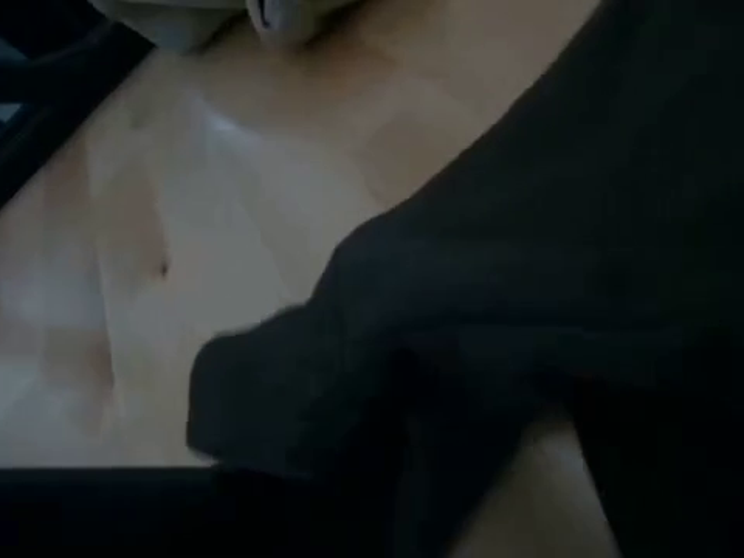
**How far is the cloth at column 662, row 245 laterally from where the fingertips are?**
right: 3.9 centimetres

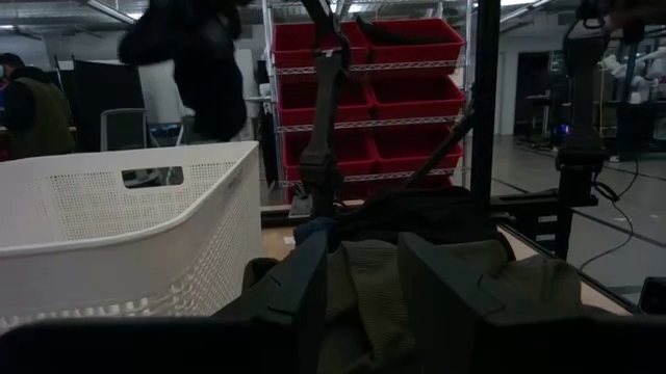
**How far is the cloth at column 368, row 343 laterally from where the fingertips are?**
right: 1.1 centimetres

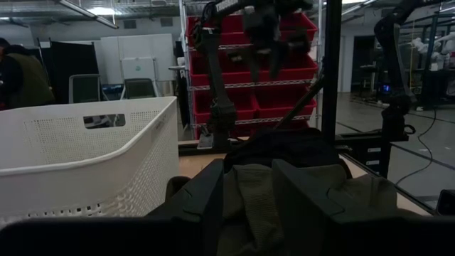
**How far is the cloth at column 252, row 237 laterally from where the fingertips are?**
right: 1.0 centimetres

